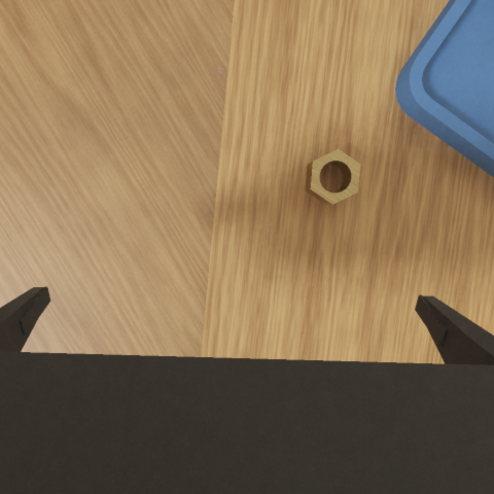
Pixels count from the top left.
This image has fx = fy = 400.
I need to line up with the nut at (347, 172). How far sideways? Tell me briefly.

Maybe 0.047 m right.

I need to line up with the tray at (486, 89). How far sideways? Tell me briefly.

Maybe 0.104 m right.

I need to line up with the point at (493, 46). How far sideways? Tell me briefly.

Maybe 0.106 m right.

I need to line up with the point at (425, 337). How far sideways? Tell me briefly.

Maybe 0.087 m right.

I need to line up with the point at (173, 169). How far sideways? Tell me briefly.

Maybe 0.025 m left.

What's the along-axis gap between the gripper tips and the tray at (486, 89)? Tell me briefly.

0.087 m more.

